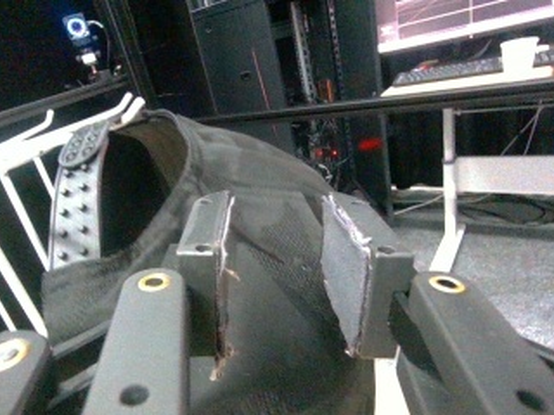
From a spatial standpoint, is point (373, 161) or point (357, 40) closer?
point (357, 40)

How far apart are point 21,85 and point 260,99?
2.743 feet

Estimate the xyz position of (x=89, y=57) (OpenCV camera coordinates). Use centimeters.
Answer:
(-63.3, -50.6, 120.7)

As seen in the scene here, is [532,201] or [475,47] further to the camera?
[532,201]

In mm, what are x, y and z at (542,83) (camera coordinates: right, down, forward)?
(531, -249, 809)

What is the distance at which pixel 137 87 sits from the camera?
128.8 cm

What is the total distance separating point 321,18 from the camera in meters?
1.846

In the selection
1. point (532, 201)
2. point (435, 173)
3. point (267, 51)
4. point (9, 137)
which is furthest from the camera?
point (435, 173)

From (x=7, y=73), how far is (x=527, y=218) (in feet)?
6.696

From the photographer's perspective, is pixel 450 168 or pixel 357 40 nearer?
pixel 450 168

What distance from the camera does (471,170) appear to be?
150.1cm

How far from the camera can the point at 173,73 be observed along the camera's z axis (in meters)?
1.326

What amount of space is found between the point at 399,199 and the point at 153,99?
4.484ft

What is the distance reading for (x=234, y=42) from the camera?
4.699ft

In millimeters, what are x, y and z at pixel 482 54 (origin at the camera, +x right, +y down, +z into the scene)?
(663, -499, 1288)

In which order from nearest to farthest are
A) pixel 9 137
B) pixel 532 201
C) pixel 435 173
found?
pixel 9 137 → pixel 532 201 → pixel 435 173

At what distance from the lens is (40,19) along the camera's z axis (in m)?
1.080

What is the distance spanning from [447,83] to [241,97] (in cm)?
75.2

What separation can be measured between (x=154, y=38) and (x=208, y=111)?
31.5 cm

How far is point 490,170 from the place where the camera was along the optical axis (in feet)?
4.830

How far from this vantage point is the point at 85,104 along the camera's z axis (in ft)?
3.952

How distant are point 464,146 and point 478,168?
0.374 meters

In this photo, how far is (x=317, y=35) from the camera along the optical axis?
1886 millimetres
